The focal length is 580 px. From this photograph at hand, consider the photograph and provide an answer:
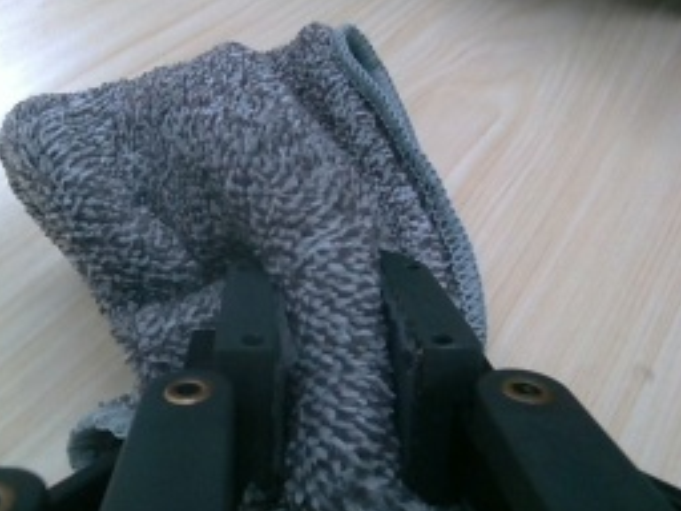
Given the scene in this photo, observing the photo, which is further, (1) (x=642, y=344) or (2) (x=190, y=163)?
(1) (x=642, y=344)

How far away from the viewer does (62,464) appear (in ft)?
0.434

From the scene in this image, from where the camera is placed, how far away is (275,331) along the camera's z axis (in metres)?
0.081

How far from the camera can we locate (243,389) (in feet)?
0.250

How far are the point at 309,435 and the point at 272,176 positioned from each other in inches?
1.69

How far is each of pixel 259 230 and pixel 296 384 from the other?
0.087 feet

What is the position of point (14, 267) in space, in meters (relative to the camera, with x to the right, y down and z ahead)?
(-0.099, 0.004, 0.165)

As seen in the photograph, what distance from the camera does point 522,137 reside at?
231mm

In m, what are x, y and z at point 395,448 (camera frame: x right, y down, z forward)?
(0.008, 0.028, 0.084)

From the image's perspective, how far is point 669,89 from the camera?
0.863 ft

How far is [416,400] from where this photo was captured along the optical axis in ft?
0.260

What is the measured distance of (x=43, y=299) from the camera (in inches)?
6.30

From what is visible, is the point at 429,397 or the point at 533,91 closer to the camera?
the point at 429,397

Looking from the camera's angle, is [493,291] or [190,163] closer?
[190,163]

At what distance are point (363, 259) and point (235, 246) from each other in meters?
0.024

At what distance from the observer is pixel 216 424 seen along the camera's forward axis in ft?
0.211

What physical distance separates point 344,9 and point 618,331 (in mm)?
180

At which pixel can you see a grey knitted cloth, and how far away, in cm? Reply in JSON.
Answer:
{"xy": [238, 171], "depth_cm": 9.9}
